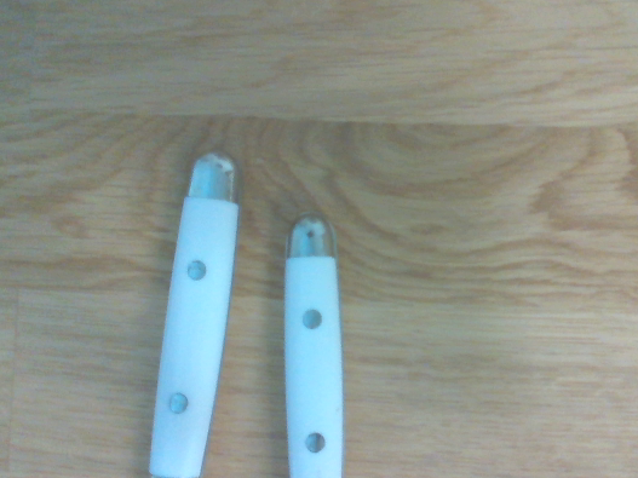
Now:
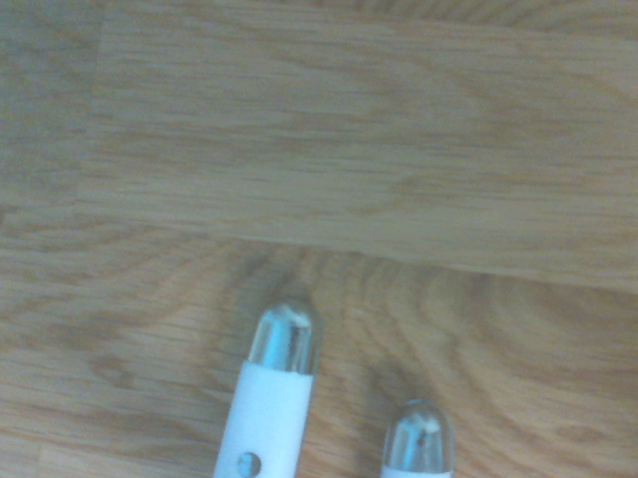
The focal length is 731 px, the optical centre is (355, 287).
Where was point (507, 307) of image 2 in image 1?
[366, 145]
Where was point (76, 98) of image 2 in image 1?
[24, 23]
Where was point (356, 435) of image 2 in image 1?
[265, 251]
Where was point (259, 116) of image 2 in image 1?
[167, 23]
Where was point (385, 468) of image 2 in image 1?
[287, 260]
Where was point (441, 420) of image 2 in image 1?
[325, 224]
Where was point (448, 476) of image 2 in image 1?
[333, 260]
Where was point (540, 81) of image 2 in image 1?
out of view
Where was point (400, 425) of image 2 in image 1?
[295, 229]
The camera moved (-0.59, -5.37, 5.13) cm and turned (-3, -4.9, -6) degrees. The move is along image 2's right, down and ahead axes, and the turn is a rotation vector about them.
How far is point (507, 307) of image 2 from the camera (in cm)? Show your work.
Match in image 1: (366, 145)
Lens distortion: small
With the camera's turn undone = (366, 145) rotated by (3, 4.9, 6) degrees = (446, 109)
Shift in y = 109 - 307 = -198 px
Pixels from centre = 109 - 287 = -178 px
Depth = (focal length · move down - pixels from centre · move ahead) / shift = (731 · (-5.37) - (-178) · 5.13) / (-198) = (-3925.47 - (-913.14)) / (-198) = -3012.33 / (-198) = 15.2 cm
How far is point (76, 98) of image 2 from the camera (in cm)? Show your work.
Match in image 1: (24, 23)
Lens distortion: small
With the camera's turn undone = (24, 23) rotated by (3, 4.9, 6) degrees = (121, -41)
Shift in y = -41 - 98 = -139 px
Pixels from centre = -41 - 287 = -328 px
Depth = (focal length · move down - pixels from centre · move ahead) / shift = (731 · (-5.37) - (-328) · 5.13) / (-139) = (-3925.47 - (-1682.64)) / (-139) = -2242.83 / (-139) = 16.1 cm
